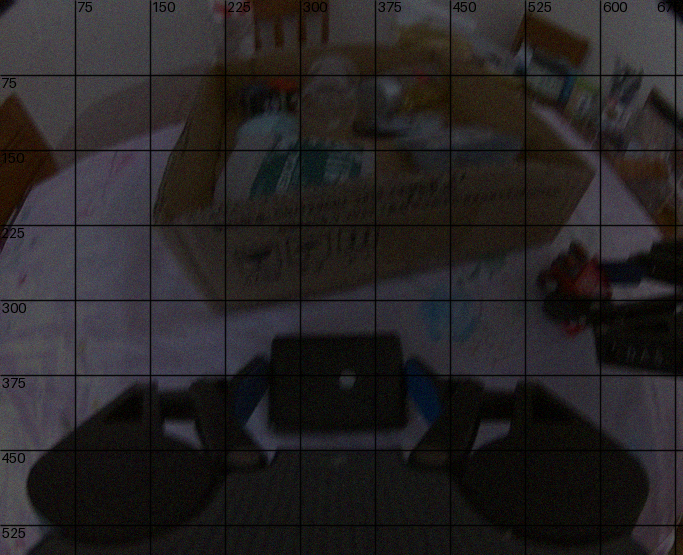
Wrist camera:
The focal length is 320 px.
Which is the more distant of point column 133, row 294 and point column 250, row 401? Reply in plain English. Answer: Depth comparison of point column 133, row 294 and point column 250, row 401: the farther is point column 133, row 294.
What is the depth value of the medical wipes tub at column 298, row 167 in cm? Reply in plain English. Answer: The camera's distance to the medical wipes tub at column 298, row 167 comes out to 16.1 centimetres.
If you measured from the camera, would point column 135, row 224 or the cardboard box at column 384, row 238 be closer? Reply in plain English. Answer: When point column 135, row 224 and the cardboard box at column 384, row 238 are compared by distance to the camera, the closer is the cardboard box at column 384, row 238.
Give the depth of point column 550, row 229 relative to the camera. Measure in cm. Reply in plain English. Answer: Point column 550, row 229 lies at roughly 18.4 centimetres from the camera.
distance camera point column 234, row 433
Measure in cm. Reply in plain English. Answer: Measured from the camera, point column 234, row 433 is 6.8 centimetres away.
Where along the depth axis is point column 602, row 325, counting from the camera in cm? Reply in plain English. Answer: Point column 602, row 325 has a depth from the camera of 11.2 centimetres.
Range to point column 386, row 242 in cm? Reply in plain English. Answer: From where the picture was taken, point column 386, row 242 is about 15.7 centimetres away.
